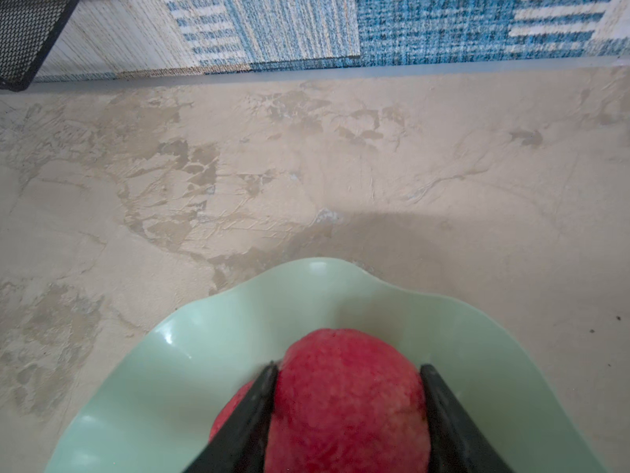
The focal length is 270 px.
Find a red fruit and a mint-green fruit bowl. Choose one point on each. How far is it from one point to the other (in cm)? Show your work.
Red fruit: at (348, 419), depth ≈ 7.2 cm
Mint-green fruit bowl: at (141, 427), depth ≈ 12.4 cm
Offset across the image ≈ 10.4 cm
Depth offset = 12.4 - 7.2 = 5.2 cm
Distance = √(offset across the image² + depth offset²) = √(10.4² + 5.2²) = 11.6 cm
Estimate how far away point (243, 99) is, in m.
0.277
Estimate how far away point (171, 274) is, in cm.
21.0
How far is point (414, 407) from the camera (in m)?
0.078
